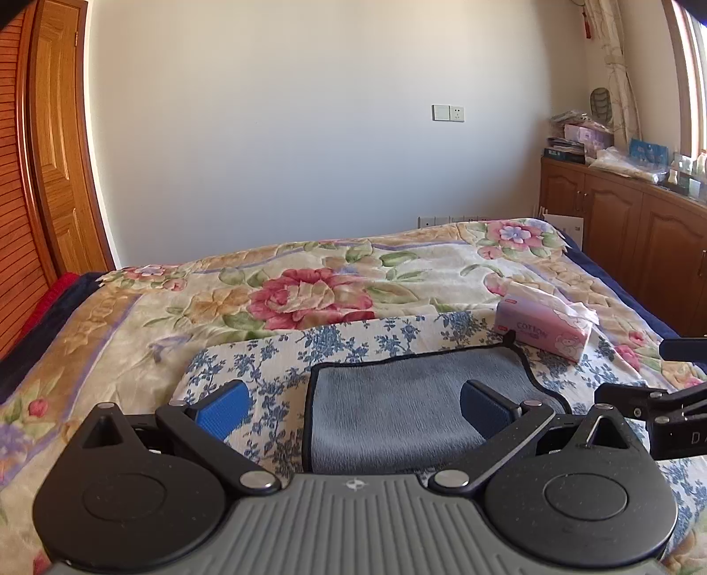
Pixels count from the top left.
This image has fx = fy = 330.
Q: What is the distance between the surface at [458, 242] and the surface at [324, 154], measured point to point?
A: My estimate is 94.6 cm.
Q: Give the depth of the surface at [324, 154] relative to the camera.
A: The camera is 149.9 cm from the surface at [324, 154].
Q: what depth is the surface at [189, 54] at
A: Roughly 113.0 cm from the viewpoint.
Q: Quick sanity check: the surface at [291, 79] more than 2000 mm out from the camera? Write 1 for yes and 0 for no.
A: 0
